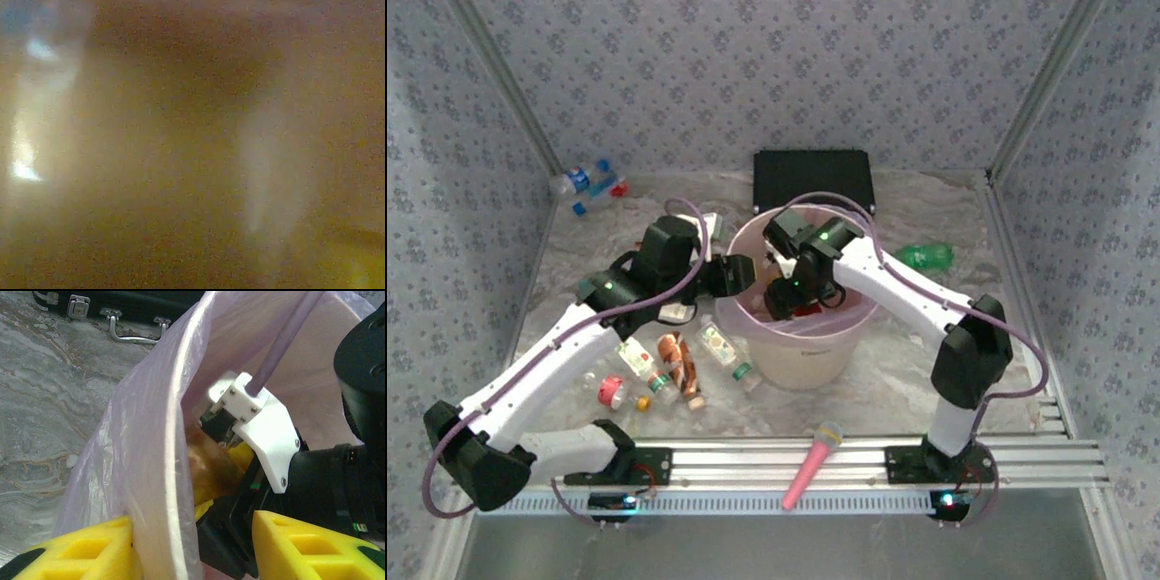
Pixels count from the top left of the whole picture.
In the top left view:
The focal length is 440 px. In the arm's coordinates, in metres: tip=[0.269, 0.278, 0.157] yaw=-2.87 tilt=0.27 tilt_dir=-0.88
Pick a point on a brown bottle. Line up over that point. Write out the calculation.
Brown bottle: pixel (144, 98)
Going straight down, the gripper lands at: (167, 102)
Gap right in the image ≈ -0.002 m
Gap up in the image ≈ 0.025 m
Image right, in the arm's axes = (cos(yaw), sin(yaw)) = (cos(-2.87), sin(-2.87)) = (-0.963, -0.268)
Image up, in the arm's axes = (-sin(yaw), cos(yaw)) = (0.268, -0.963)
Move = gap right × image right + gap up × image up = -0.002 × (-0.963, -0.268) + 0.025 × (0.268, -0.963) = (0.009, -0.024) m
Goal = tip + move = (0.269, 0.278) + (0.009, -0.024) = (0.278, 0.254) m
Distance to move = √(0.009² + (-0.024)²) = 0.026 m
Lined up before the move (within 0.02 m)? 0.026 ≥ 0.02, so no
